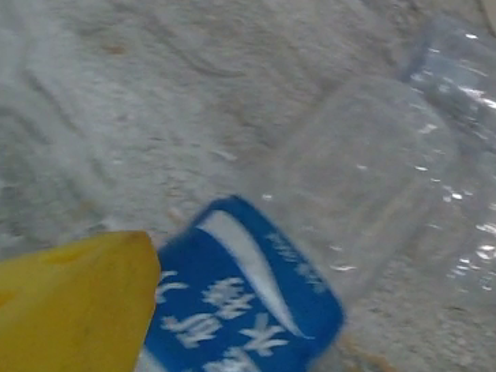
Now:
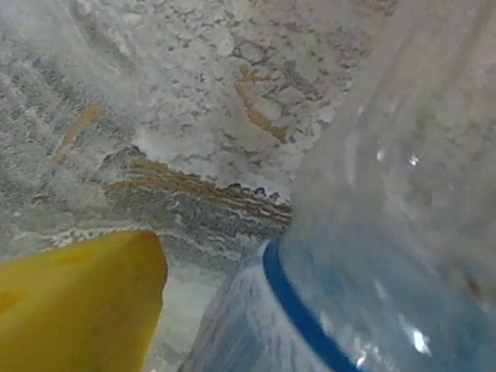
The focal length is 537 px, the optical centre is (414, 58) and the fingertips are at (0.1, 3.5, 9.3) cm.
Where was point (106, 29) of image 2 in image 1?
[105, 166]
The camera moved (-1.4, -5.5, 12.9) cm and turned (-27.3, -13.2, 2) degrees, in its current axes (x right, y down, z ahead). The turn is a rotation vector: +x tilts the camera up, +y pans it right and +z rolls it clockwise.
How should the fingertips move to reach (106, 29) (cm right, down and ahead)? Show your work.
In image 1: (105, 166)
Lens distortion: small
With the camera's turn undone = (105, 166) rotated by (27.3, 13.2, -2) degrees = (250, -86)
Shift in x = 250 - 106 = 144 px
Pixels from centre = 250 - 414 = -164 px
Depth = (focal length * move right - pixels from centre * move ahead) / shift = (537 * (-1.4) - (-164) * 12.9) / 144 = (-751.8 - (-2115.6)) / 144 = 1363.8 / 144 = 9.5 cm
Right of the camera = (x - centre x) * depth / focal length = (106 - 414) * 9.5 / 537 = -5.4 cm
Down from the camera = (y - centre y) * depth / focal length = (29 - 58) * 9.5 / 537 = -0.5 cm
Offset = (right, down, depth) - fingertips = (-5.4, -0.5, 9.5) - (0.1, 3.5, 9.3) = (-5.5, -4.0, 0.2) cm
Between the fingers? no
